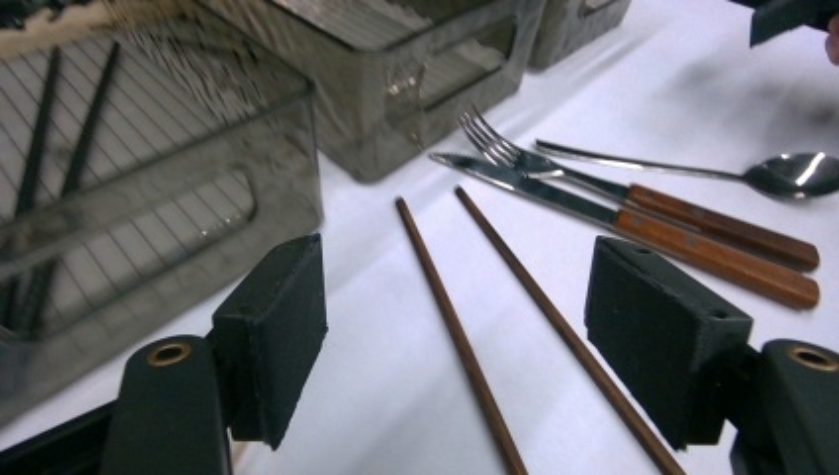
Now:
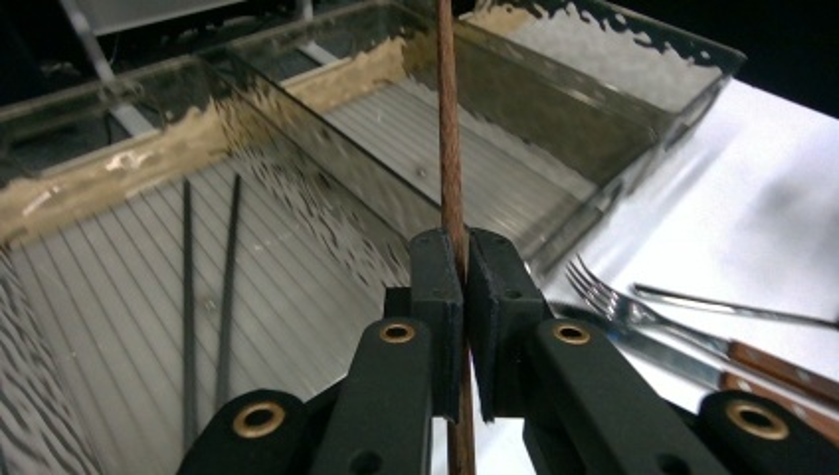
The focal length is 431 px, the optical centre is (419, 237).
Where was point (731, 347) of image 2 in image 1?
[629, 191]
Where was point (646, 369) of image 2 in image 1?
[534, 210]
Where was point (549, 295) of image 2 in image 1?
[442, 148]
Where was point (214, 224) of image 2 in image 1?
[81, 84]
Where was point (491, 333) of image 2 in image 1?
on the gripper
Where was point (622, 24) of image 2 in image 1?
out of view
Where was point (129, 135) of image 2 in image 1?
out of view
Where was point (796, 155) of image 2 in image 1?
[722, 42]
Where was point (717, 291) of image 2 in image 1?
[625, 149]
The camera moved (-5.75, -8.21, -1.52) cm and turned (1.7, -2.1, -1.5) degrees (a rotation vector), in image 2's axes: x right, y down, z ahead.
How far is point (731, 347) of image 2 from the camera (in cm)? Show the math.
Match in image 1: (629, 191)
Lens distortion: small
Without the rotation = (629, 191) rotated by (-1.7, 2.1, 1.5) degrees = (649, 209)
Parallax in y = 209 − 347 = -138 px
Pixels from centre = 209 − 237 = -28 px
Depth = (focal length × move down − pixels from centre × move ahead) ÷ parallax = (431 × (-8.21) − (-28) × (-1.52)) ÷ (-138) = (-3538.51 − 42.56) ÷ (-138) = -3581.07 ÷ (-138) = 25.9 cm
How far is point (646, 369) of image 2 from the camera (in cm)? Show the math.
Match in image 1: (534, 210)
Lens distortion: small
Without the rotation = (534, 210) rotated by (-1.7, 2.1, 1.5) degrees = (551, 226)
Parallax in y = 226 − 369 = -143 px
Pixels from centre = 226 − 237 = -11 px
Depth = (focal length × move down − pixels from centre × move ahead) ÷ parallax = (431 × (-8.21) − (-11) × (-1.52)) ÷ (-143) = (-3538.51 − 16.72) ÷ (-143) = -3555.23 ÷ (-143) = 24.9 cm
